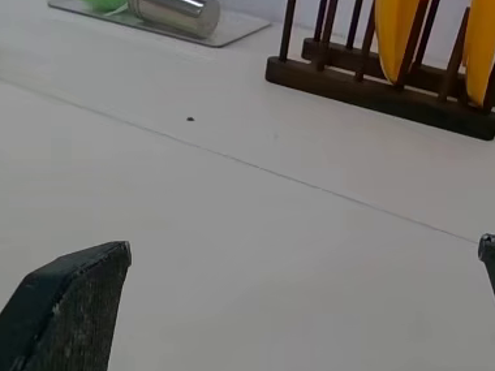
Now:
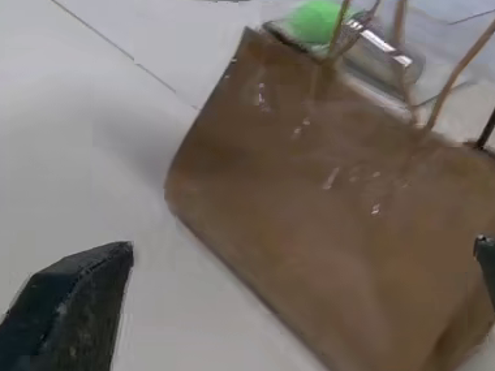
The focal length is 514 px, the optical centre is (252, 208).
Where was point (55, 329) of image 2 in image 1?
on the gripper
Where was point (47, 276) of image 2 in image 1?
on the gripper
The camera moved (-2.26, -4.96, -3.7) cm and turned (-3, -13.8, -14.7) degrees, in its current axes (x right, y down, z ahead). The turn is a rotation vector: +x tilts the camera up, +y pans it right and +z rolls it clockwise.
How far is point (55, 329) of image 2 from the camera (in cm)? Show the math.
Match in image 1: it moves with the camera, so can't triangulate
Depth: about 6.7 cm
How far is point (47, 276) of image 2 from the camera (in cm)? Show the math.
Match in image 1: it moves with the camera, so can't triangulate
Depth: about 7.7 cm
